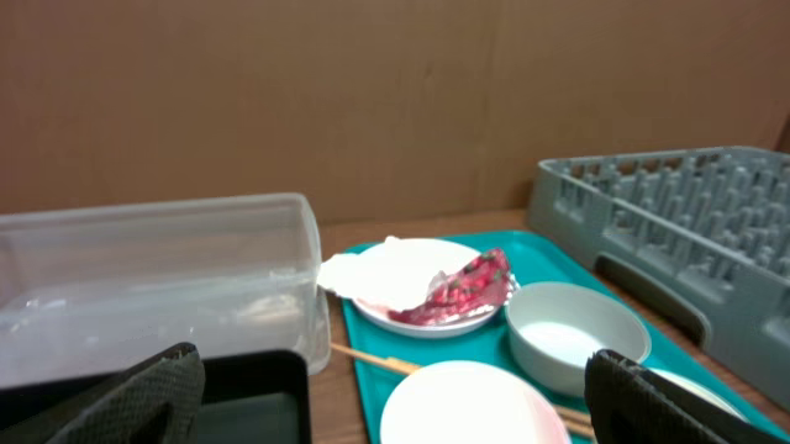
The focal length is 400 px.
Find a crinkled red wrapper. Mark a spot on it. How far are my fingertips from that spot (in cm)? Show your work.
Where the fingertips would meet: at (391, 365), depth ≈ 9.5 cm
Crinkled red wrapper: at (473, 290), depth ≈ 41.3 cm
Ahead = object depth − fingertip depth = 41.3 − 9.5 = 31.8 cm
Right of the fingertips ≈ 8.1 cm
Down from the fingertips ≈ 3.5 cm
Distance = √(ahead² + right² + down²) = √(31.8² + 8.1² + 3.5²) = 33.0 cm
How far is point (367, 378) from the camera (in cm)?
34.6
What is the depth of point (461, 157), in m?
0.650
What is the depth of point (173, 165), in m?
0.551
